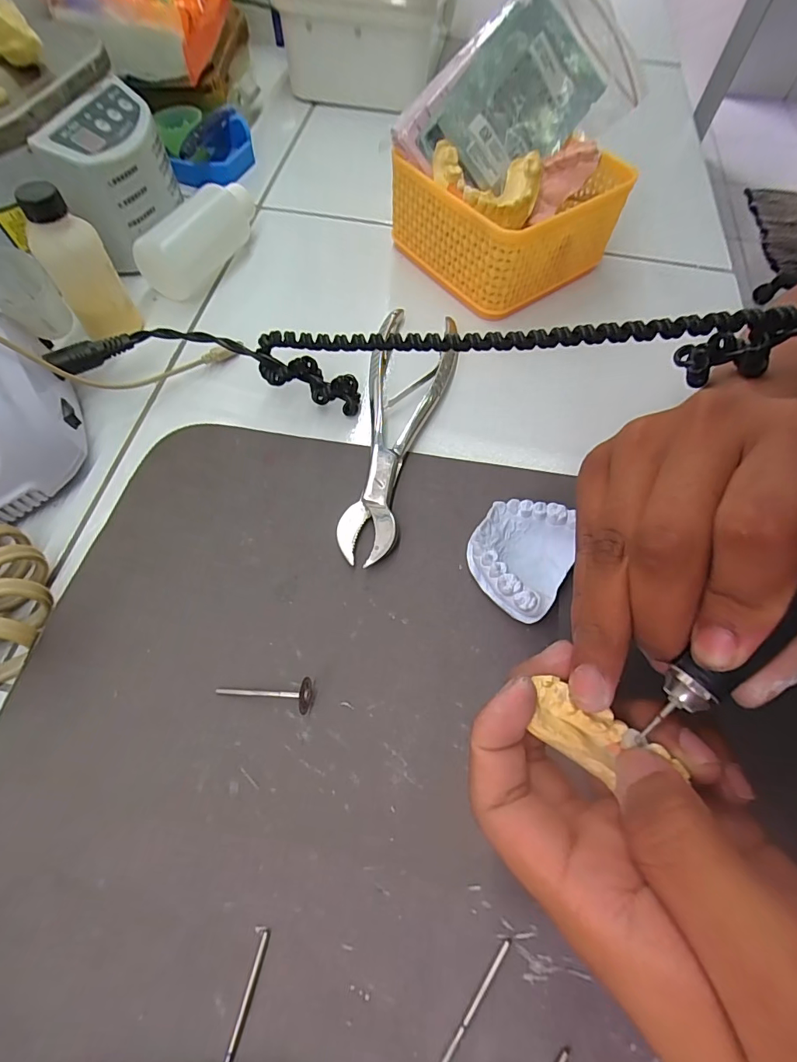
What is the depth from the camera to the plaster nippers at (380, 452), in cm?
27.8
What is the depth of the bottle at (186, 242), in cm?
33.7
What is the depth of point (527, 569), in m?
0.23
